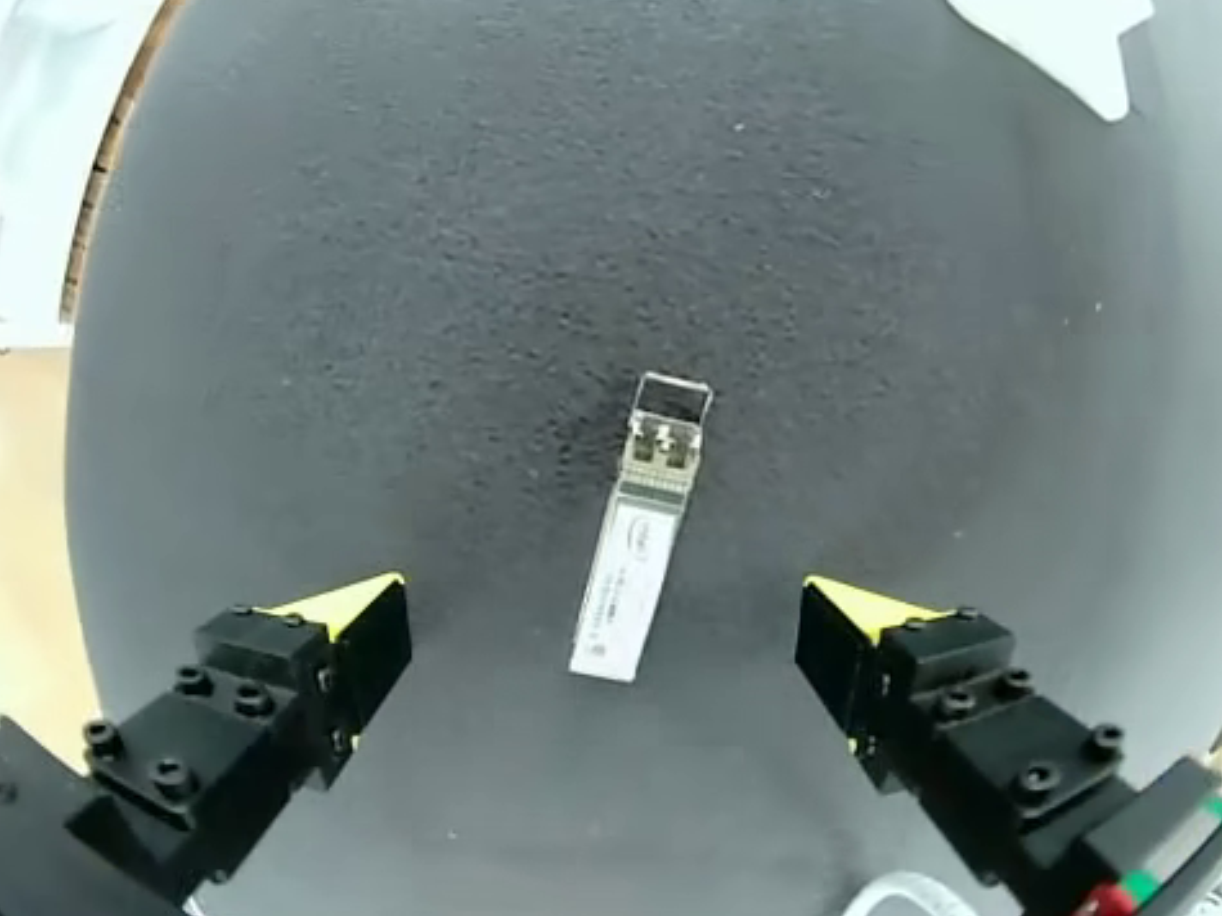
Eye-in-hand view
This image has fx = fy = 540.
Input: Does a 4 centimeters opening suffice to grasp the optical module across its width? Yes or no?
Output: Yes.
